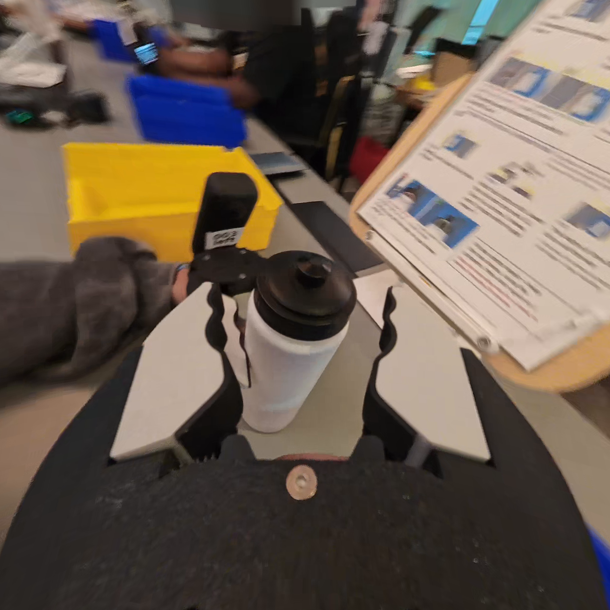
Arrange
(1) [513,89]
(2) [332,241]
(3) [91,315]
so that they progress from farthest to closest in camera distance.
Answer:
1. (2) [332,241]
2. (1) [513,89]
3. (3) [91,315]

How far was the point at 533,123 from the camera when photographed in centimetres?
27.1

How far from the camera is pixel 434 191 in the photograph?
0.325 meters

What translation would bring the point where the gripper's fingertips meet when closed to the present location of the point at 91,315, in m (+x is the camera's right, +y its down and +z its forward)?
(-0.219, 0.021, 0.120)

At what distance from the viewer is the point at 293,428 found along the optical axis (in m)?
0.300

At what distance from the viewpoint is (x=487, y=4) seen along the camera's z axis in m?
4.469

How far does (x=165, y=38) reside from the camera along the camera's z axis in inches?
47.04

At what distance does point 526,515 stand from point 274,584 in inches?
1.87

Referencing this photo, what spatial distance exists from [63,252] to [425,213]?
0.531m

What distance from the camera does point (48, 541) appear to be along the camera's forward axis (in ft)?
0.146

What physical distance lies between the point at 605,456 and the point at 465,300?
33.1 cm

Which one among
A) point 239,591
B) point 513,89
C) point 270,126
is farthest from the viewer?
point 270,126

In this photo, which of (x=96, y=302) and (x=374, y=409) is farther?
(x=96, y=302)

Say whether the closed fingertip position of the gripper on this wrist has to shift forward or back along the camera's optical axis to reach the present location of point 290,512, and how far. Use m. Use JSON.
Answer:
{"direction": "back", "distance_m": 0.098}

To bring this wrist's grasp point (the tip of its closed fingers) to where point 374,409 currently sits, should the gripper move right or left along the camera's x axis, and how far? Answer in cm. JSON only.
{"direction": "right", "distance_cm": 2.0}

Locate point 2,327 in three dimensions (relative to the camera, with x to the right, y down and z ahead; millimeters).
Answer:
(-297, 22, 251)

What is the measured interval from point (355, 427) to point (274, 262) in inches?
9.83

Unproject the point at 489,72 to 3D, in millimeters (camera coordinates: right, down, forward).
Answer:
(216, -272, 299)

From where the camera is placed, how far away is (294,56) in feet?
3.046

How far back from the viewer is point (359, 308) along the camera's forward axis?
450mm

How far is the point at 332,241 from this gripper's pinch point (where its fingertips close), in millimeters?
444

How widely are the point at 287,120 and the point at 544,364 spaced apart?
1.251 meters

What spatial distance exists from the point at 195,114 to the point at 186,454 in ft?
2.883

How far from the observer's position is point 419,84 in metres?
2.362

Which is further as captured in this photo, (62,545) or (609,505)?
(609,505)

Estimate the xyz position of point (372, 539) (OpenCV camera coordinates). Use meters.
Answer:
(0.011, 0.039, 0.042)

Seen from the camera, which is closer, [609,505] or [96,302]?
[96,302]
